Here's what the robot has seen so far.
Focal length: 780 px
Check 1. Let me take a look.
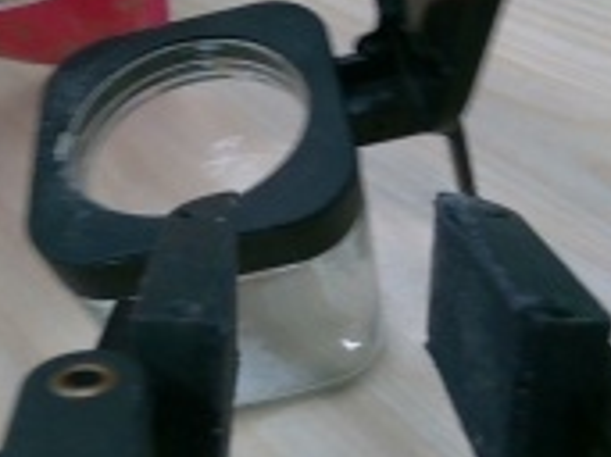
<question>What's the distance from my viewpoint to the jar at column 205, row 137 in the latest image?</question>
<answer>18.8 centimeters.</answer>
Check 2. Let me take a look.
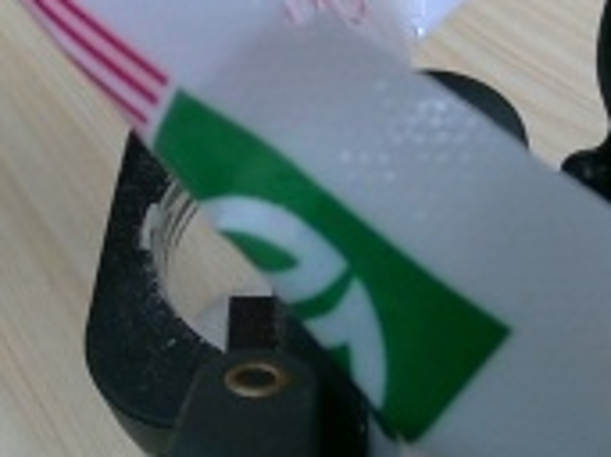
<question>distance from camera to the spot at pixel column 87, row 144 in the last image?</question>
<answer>25.8 centimeters.</answer>
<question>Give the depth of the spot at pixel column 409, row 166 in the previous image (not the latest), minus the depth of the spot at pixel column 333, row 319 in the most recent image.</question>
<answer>19.9 centimeters.</answer>
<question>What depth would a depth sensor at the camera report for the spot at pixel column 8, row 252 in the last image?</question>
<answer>23.3 centimeters.</answer>
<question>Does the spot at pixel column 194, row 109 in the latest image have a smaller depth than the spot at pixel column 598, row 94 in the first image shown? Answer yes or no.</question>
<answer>Yes.</answer>
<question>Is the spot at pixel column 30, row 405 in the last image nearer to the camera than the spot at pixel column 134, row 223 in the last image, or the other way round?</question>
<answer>The spot at pixel column 134, row 223 in the last image.</answer>
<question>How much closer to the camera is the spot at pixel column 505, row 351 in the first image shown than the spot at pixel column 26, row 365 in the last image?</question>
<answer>12.9 centimeters.</answer>
